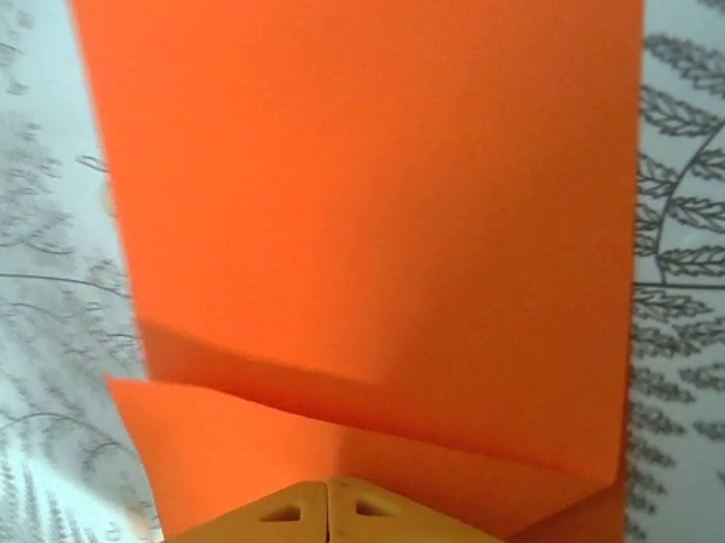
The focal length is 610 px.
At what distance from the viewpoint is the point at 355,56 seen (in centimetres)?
8.2

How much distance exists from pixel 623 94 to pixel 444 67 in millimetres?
21

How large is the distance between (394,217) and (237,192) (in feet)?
0.106

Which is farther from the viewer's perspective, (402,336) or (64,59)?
(64,59)

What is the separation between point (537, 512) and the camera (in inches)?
3.26

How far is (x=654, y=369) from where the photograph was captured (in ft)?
0.228

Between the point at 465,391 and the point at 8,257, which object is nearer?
the point at 465,391

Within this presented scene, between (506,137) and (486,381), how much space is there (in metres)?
0.033

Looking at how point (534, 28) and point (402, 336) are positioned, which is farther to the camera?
point (402, 336)

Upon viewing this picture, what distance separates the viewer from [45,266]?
158 millimetres

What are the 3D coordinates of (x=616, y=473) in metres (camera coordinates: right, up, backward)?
(0.031, -0.024, -0.075)

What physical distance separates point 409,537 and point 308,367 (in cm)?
3.9

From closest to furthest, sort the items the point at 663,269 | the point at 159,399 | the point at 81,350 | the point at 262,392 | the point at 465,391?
the point at 663,269
the point at 465,391
the point at 262,392
the point at 159,399
the point at 81,350

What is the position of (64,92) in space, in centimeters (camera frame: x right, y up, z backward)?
(-6.4, 3.9, -12.9)

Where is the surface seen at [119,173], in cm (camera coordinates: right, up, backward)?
(-5.0, 2.0, -12.4)

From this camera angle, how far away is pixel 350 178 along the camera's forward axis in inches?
3.50

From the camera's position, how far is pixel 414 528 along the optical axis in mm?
75

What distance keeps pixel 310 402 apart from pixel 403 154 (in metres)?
0.048

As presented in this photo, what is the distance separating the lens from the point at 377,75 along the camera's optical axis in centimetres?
8.1

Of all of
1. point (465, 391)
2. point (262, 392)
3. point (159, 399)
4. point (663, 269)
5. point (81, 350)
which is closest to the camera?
point (663, 269)

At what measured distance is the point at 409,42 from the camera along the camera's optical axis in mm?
76

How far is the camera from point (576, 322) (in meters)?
0.074
